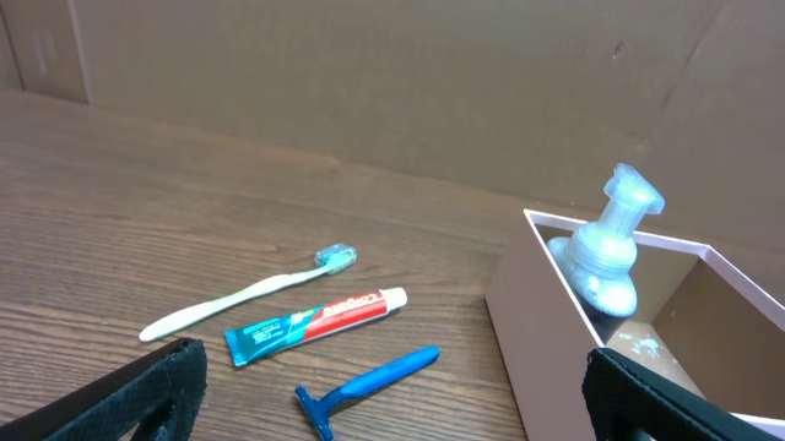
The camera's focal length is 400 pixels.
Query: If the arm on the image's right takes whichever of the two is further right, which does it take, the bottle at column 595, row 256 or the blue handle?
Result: The bottle.
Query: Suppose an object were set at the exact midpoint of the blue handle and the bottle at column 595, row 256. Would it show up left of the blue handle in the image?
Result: No.
